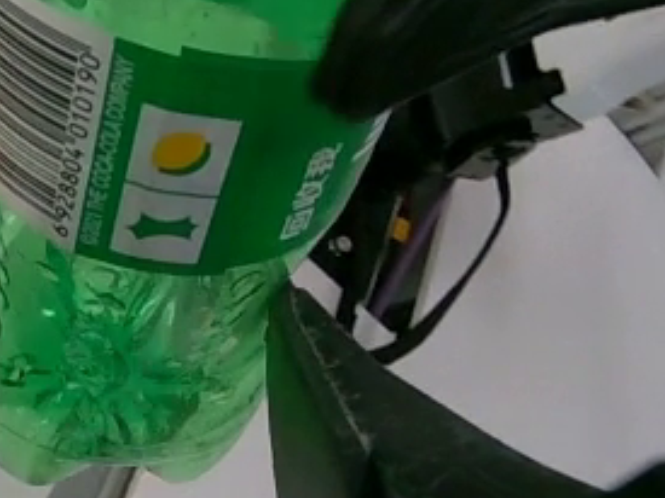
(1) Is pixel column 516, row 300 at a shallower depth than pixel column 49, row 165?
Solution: No
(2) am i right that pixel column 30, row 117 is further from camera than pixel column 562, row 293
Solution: No
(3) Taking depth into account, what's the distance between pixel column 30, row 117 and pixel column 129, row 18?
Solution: Roughly 2.0 centimeters
